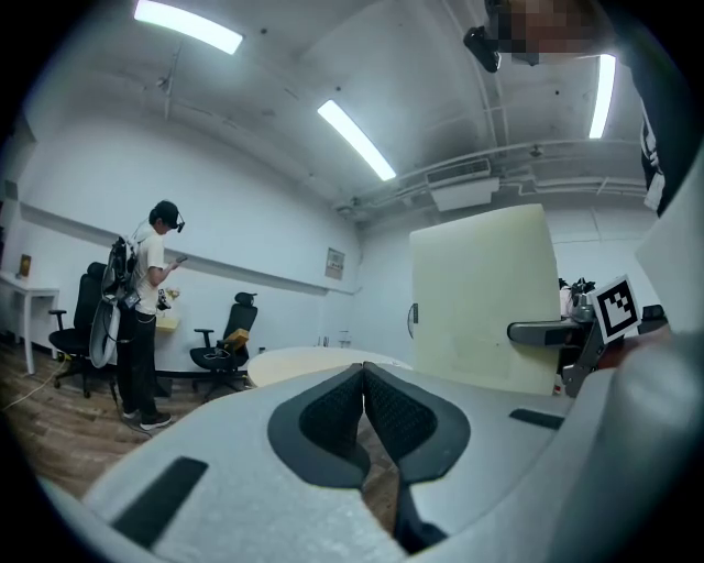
Q1. How far off is the spot at (386,225) from whoever took this picture, in feet?
A1. 11.1 feet

Q2. Need the closer of the spot at (348,139) and the spot at (414,133) to the camera.
A2. the spot at (348,139)

Q3. Is it the case that the spot at (457,177) lies farther from the camera than the spot at (416,191)?
A3. no

